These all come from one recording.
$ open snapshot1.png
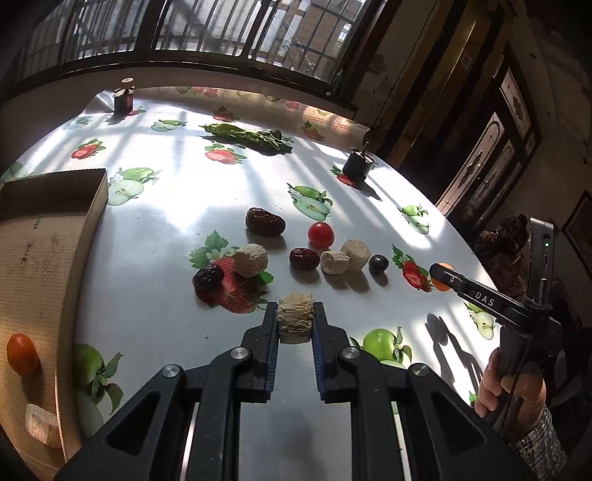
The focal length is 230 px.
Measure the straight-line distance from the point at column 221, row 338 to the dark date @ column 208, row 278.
Around 4.9 centimetres
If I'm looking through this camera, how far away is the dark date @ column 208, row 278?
Around 17.2 centimetres
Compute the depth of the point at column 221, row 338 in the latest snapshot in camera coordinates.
Around 15.6 centimetres
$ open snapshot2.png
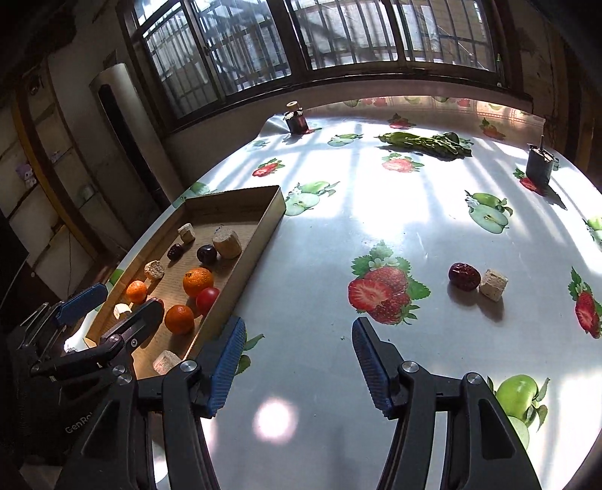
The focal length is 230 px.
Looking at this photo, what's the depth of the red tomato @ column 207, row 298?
Around 20.7 centimetres
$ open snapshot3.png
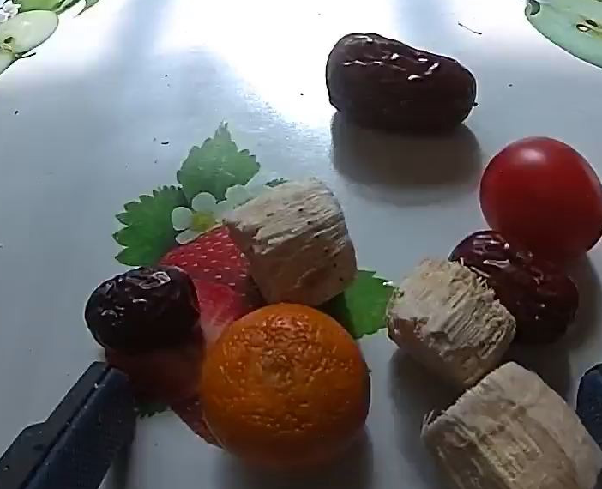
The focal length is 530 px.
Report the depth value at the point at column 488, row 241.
Around 11.0 centimetres
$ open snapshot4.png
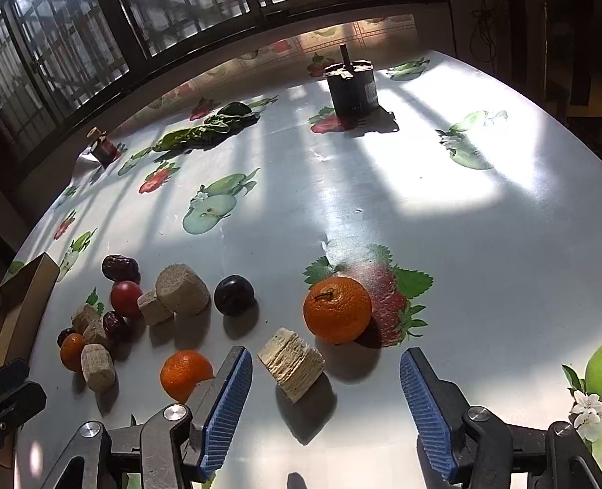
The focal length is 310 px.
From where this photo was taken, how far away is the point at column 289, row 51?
Around 54.1 centimetres
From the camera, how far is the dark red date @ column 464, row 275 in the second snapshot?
Around 16.1 centimetres
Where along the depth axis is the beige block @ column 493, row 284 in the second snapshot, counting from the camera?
Around 14.2 centimetres
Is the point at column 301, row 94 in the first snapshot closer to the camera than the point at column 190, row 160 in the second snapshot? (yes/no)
Yes
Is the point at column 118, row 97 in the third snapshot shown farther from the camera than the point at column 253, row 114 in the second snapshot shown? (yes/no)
No
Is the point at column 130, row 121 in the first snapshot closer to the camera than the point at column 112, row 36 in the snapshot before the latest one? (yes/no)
No
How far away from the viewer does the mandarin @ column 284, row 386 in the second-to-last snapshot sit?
Around 8.9 centimetres
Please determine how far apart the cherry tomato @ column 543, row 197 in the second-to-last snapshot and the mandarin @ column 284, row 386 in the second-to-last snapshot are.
Around 7.0 centimetres
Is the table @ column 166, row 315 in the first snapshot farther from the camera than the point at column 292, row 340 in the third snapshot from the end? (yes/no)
No
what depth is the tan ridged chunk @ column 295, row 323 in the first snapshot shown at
Around 10.6 centimetres
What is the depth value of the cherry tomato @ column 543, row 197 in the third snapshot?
Around 10.9 centimetres
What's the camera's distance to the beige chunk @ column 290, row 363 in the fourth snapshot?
Around 13.3 centimetres
